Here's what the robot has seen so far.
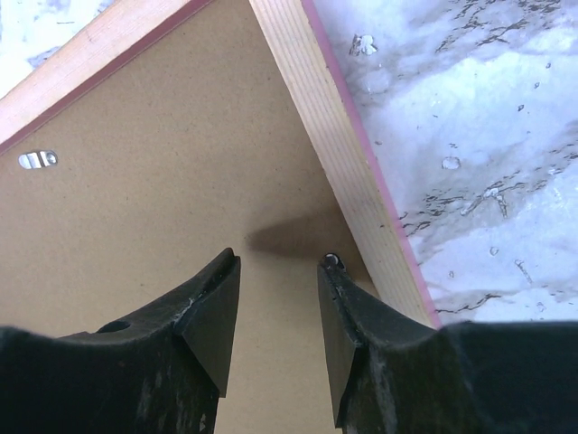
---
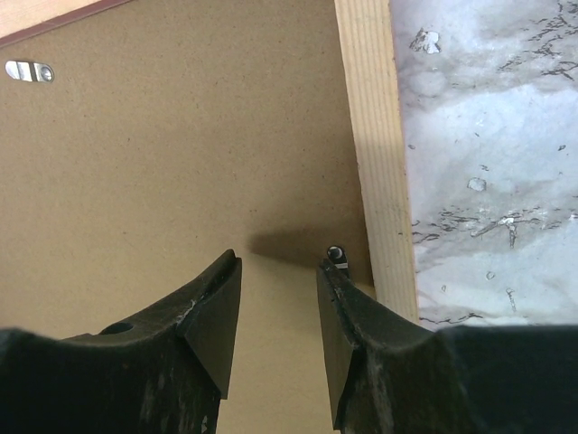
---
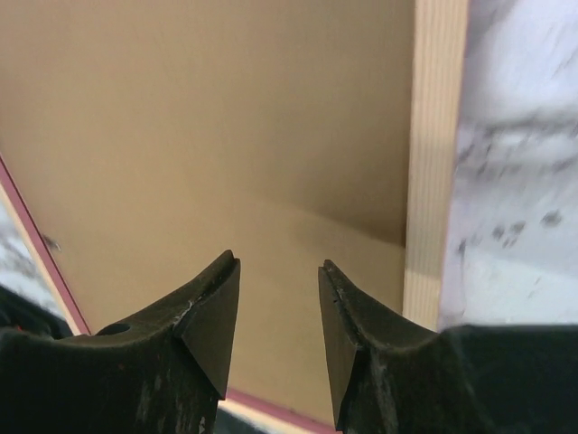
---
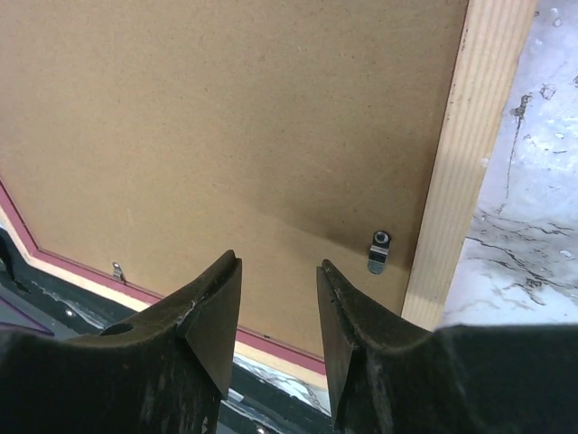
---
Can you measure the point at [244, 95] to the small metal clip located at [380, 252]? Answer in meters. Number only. 0.088
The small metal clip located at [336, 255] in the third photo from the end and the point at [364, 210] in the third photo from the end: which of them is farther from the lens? small metal clip located at [336, 255] in the third photo from the end
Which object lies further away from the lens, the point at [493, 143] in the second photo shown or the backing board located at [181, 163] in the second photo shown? backing board located at [181, 163] in the second photo shown
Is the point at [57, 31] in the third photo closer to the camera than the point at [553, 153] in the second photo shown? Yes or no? No
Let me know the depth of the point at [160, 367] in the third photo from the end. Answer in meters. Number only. 0.063
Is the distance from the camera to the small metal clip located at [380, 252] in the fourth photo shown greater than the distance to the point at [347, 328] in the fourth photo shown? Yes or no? Yes
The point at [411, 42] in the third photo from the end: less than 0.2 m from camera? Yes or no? Yes
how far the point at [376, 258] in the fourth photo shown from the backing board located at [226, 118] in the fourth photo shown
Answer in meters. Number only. 0.090
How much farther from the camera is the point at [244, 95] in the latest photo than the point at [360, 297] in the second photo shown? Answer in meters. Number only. 0.046
